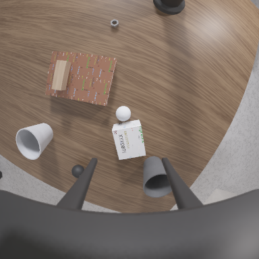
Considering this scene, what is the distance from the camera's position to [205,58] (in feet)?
1.01

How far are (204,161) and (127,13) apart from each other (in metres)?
0.52

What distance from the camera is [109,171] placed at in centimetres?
41.2

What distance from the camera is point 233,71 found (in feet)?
1.04

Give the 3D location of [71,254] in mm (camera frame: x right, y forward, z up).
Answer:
(-12, 17, -25)

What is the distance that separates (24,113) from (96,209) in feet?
5.55

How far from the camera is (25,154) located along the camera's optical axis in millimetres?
293

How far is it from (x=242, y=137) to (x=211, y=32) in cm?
162.4

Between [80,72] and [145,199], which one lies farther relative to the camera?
[145,199]

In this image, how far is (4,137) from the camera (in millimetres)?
369

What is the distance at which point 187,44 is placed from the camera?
298mm

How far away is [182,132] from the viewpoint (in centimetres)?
37.6

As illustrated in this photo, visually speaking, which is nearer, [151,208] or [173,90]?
[173,90]

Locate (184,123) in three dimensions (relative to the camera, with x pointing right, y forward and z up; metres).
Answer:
(0.157, 0.368, 0.016)

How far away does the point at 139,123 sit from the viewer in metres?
0.32

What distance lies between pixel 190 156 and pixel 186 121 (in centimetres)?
12.3

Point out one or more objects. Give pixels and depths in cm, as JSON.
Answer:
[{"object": "box", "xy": [129, 139], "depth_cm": 32.2}, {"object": "cup", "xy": [156, 182], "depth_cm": 36.7}, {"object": "book", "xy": [83, 77], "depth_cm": 29.7}, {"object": "block", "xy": [60, 75], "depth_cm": 26.8}, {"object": "nut", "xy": [114, 25], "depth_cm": 27.2}, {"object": "ball", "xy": [122, 113], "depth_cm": 31.8}]

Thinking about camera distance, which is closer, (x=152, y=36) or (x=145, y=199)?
(x=152, y=36)
